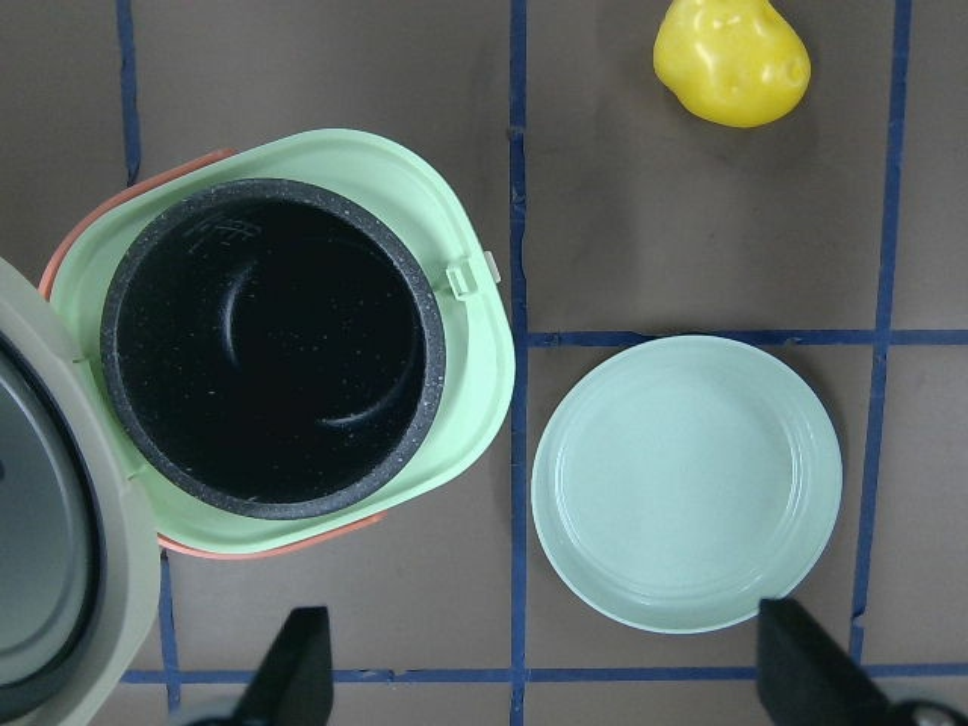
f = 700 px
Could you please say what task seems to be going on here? A gripper seems to be set up to move a yellow fruit-like item into an open cooker or onto a plate.
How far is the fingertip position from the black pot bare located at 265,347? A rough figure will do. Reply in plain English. Estimated at 30 centimeters.
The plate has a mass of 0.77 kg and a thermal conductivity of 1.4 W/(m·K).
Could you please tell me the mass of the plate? The plate has a mass of 0.77 kg.
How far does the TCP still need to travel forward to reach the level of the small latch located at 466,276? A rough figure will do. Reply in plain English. The small latch located at 466,276 is 14 centimeters ahead.
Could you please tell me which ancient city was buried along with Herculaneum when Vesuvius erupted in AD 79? Pompeii was buried along with Herculaneum in that eruption.
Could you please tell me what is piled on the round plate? Nothing; the plate is empty.
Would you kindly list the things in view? Open green cooker with black pot, pale plate, yellow fruit-like item, blue tape lines, dark gripper fingers
